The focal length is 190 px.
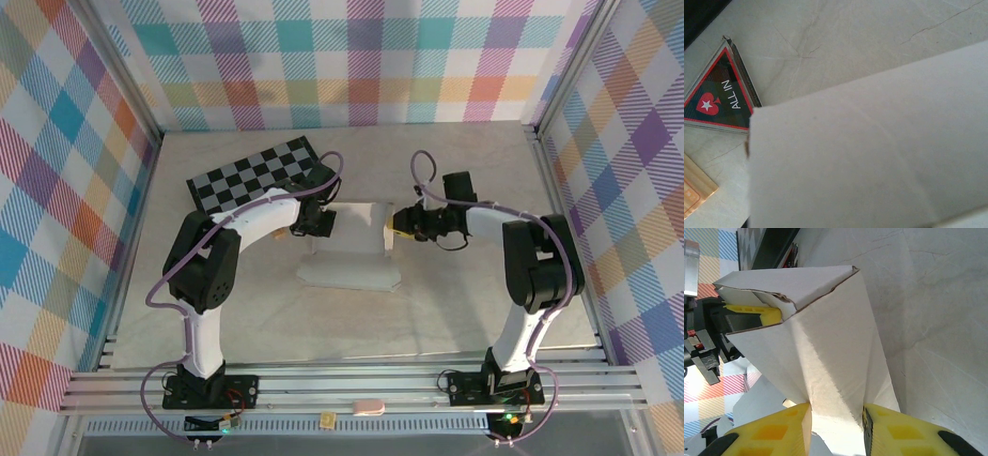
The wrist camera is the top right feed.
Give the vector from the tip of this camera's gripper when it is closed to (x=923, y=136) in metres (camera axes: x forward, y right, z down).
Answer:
(0.006, 0.047, -0.024)

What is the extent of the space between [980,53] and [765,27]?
0.457 ft

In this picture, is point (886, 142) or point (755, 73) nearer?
point (886, 142)

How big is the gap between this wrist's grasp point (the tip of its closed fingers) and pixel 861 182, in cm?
1.6

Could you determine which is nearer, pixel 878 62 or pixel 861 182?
pixel 861 182

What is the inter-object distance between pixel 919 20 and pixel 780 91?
0.102 meters

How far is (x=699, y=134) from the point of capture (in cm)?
13.0

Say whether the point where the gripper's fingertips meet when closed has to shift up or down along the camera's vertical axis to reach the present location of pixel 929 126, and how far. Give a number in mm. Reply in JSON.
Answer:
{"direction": "up", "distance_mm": 29}

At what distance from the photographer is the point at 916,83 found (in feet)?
0.373

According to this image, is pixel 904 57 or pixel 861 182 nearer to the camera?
pixel 861 182

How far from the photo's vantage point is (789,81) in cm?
12.5

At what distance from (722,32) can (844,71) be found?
0.085 meters

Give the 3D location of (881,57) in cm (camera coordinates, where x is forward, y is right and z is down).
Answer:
(12.1, 3.1, -3.7)

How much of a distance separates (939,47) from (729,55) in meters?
0.134

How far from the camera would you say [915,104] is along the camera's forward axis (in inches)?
4.14

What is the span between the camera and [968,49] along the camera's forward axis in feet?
0.389

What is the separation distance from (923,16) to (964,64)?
1.58 inches

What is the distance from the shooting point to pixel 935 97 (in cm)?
10.7

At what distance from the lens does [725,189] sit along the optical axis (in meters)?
0.134

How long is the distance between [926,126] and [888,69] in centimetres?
4.4

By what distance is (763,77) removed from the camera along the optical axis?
0.410 feet

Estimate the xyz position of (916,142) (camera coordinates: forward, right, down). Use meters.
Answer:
(0.098, 0.044, 0.015)

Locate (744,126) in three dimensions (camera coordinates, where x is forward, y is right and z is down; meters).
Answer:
(0.121, -0.058, 0.008)

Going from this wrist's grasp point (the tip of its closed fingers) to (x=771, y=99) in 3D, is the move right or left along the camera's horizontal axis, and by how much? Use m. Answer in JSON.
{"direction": "left", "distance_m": 0.042}

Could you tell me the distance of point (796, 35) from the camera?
0.121 m
